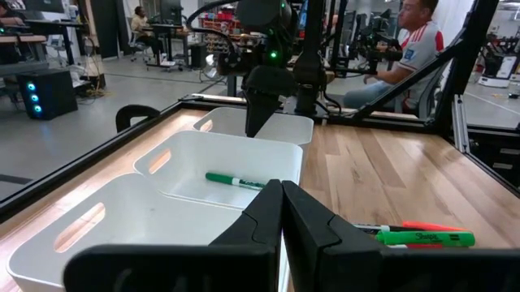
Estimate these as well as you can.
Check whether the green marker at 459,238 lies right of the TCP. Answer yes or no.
yes
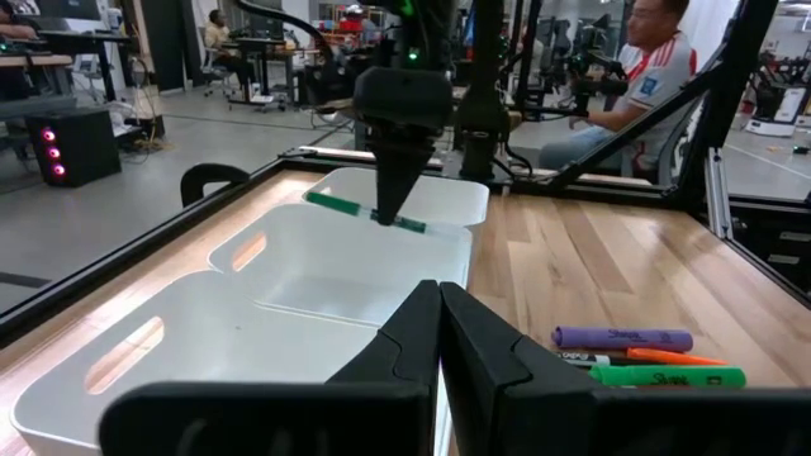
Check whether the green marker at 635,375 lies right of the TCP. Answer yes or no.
yes
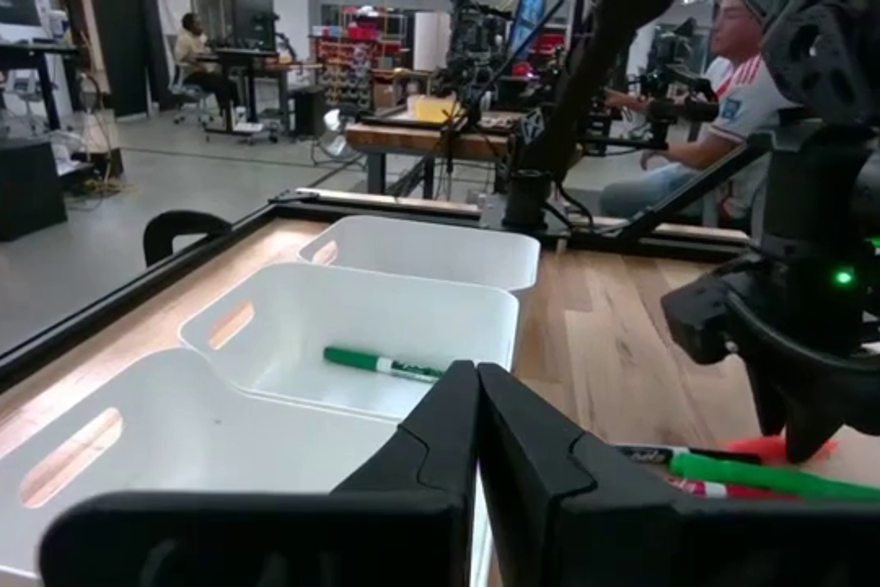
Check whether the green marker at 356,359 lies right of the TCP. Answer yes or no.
no
